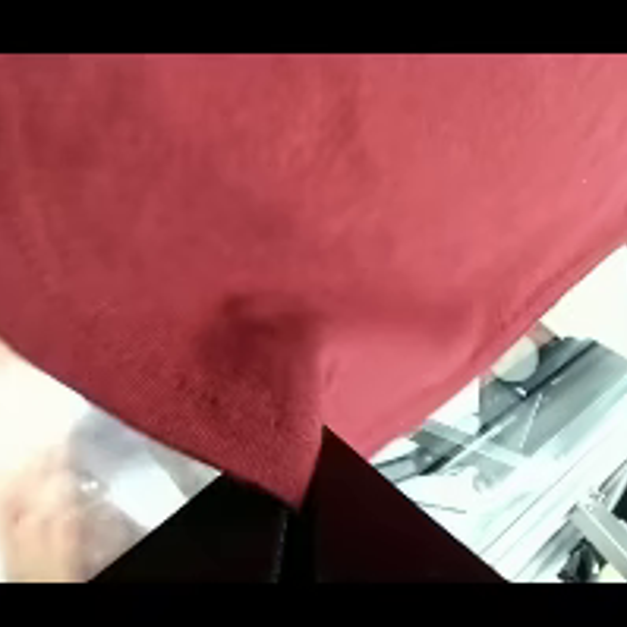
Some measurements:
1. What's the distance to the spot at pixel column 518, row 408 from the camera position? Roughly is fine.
51 cm
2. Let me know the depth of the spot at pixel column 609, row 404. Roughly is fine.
64 cm
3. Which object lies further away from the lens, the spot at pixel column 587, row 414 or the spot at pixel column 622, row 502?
the spot at pixel column 622, row 502
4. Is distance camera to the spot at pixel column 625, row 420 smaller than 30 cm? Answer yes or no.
no
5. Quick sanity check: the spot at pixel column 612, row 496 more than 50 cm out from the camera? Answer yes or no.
yes
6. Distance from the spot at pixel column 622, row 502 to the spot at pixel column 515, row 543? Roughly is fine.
20 cm
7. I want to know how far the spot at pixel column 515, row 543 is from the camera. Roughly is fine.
59 cm
